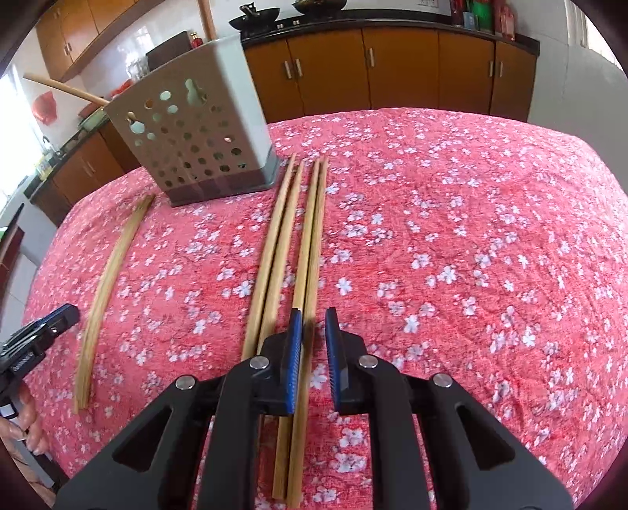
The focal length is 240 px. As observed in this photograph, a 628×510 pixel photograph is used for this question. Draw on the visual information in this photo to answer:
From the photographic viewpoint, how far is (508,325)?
0.105 m

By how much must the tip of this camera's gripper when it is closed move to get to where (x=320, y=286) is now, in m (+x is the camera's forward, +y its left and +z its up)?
(0.020, -0.003, 0.017)

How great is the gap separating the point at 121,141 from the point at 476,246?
2087mm

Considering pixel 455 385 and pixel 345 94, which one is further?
pixel 345 94

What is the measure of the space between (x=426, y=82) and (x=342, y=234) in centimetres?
139.7

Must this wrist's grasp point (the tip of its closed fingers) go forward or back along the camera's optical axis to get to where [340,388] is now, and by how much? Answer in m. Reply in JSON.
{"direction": "back", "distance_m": 0.059}

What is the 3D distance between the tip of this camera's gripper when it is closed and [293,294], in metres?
0.027

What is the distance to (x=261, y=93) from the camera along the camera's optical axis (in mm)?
1115

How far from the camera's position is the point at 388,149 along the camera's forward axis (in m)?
0.225

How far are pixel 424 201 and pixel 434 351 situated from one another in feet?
0.380

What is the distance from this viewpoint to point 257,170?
0.205 metres

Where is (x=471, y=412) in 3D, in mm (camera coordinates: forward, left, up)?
(49, -47, -46)

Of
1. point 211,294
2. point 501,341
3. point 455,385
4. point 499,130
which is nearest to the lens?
point 455,385

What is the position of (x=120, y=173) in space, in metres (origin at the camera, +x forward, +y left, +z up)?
(1.434, 1.580, 0.666)

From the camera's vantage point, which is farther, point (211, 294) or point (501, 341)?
point (211, 294)

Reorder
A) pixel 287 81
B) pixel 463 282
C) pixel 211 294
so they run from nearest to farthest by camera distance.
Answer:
pixel 463 282 → pixel 211 294 → pixel 287 81

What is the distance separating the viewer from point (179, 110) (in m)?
0.145

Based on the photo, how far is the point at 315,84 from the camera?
108.0 cm

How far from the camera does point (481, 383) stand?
93 mm

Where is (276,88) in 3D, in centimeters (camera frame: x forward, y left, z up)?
(109.2, 20.4, 91.9)

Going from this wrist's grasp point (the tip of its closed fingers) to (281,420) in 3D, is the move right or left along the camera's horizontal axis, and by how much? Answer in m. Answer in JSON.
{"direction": "left", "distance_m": 0.018}

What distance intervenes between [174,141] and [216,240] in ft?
0.328

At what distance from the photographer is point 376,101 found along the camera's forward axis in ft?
3.730

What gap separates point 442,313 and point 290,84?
4.493 feet

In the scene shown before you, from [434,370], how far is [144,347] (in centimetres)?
19.6

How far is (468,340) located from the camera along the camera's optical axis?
109 millimetres

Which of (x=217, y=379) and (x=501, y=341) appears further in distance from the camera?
(x=501, y=341)
